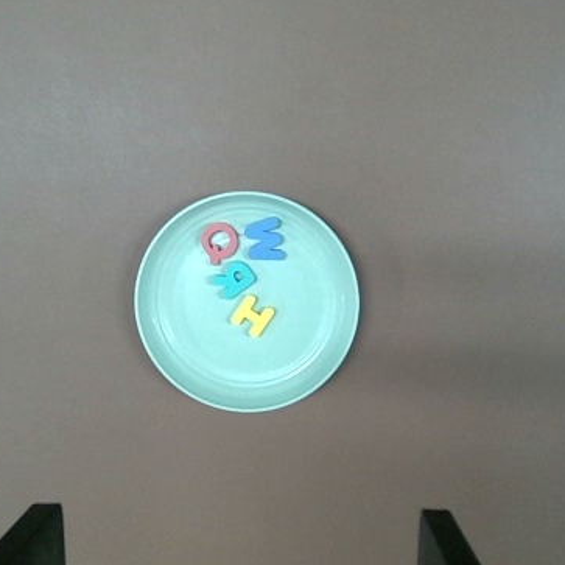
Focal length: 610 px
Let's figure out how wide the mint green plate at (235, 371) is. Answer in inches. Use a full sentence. In reality, the mint green plate at (235, 371) is 7.9 inches wide.
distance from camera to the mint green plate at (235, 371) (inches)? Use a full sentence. Along the camera's viewing axis, the mint green plate at (235, 371) is 22.5 inches out.
